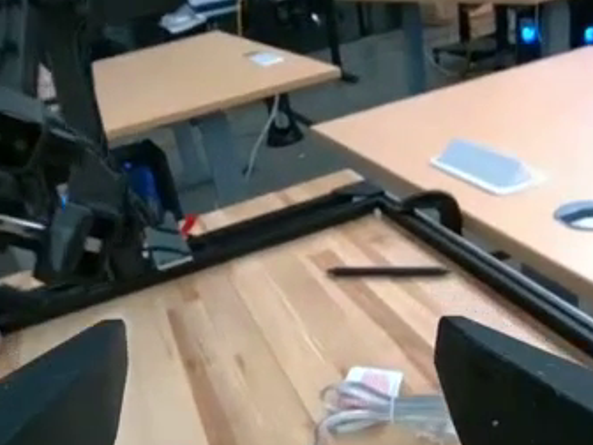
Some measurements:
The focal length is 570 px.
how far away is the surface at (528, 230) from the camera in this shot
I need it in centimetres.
The depth at the surface at (528, 230) is 70.3 cm.
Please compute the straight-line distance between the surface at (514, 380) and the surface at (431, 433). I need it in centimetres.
Measured in 3D, the distance from the surface at (514, 380) to the surface at (431, 433) is 40.5 cm.
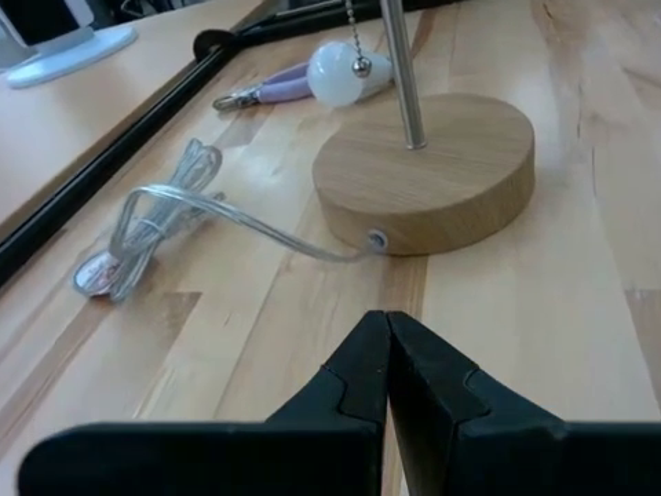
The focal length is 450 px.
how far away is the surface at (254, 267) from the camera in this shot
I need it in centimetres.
The depth at the surface at (254, 267) is 29.1 cm.
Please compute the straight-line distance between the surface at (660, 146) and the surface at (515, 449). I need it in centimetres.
Measured in 3D, the distance from the surface at (660, 146) to the surface at (515, 449) is 30.3 cm.
